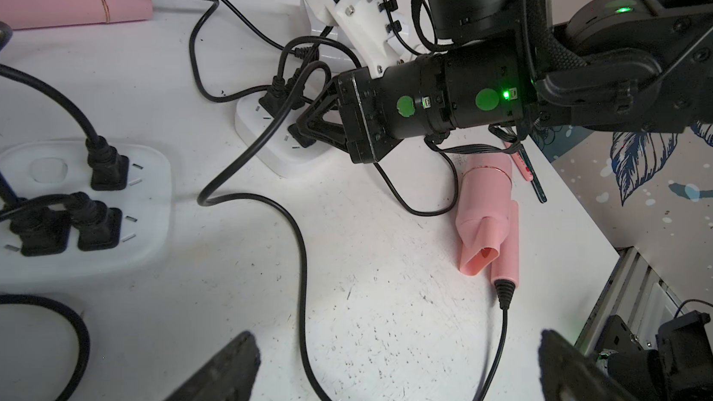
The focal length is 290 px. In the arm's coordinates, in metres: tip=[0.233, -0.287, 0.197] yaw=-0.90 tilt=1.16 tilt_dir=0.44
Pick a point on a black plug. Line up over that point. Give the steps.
Black plug: pixel (108, 164)
Going straight down, the gripper lands at: (288, 381)
Gap right in the picture ≈ -0.154 m
Gap up in the picture ≈ 0.110 m
Picture right, in the arm's axes = (cos(yaw), sin(yaw)) = (cos(-0.90), sin(-0.90)) = (0.622, -0.783)
Picture up, in the arm's axes = (-sin(yaw), cos(yaw)) = (0.783, 0.622)
Move = gap right × picture right + gap up × picture up = -0.154 × (0.622, -0.783) + 0.110 × (0.783, 0.622) = (-0.010, 0.189) m
Target = tip + move = (0.233, -0.287) + (-0.010, 0.189) = (0.223, -0.098) m
Distance to move = √((-0.010)² + 0.189²) = 0.189 m
Already lined up (within 0.02 m)? 0.189 ≥ 0.02, so no
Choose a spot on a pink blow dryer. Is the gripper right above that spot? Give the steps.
Pink blow dryer: pixel (487, 209)
Going straight down, the gripper lands at: (288, 381)
Gap right in the picture ≈ 0.181 m
Gap up in the picture ≈ 0.161 m
Picture right, in the arm's axes = (cos(yaw), sin(yaw)) = (cos(-0.90), sin(-0.90)) = (0.622, -0.783)
Picture up, in the arm's axes = (-sin(yaw), cos(yaw)) = (0.783, 0.622)
Move = gap right × picture right + gap up × picture up = 0.181 × (0.622, -0.783) + 0.161 × (0.783, 0.622) = (0.239, -0.042) m
Target = tip + move = (0.233, -0.287) + (0.239, -0.042) = (0.472, -0.329) m
Distance to move = √(0.239² + (-0.042)²) = 0.243 m
Lined up (within 0.02 m)? 0.243 ≥ 0.02, so no
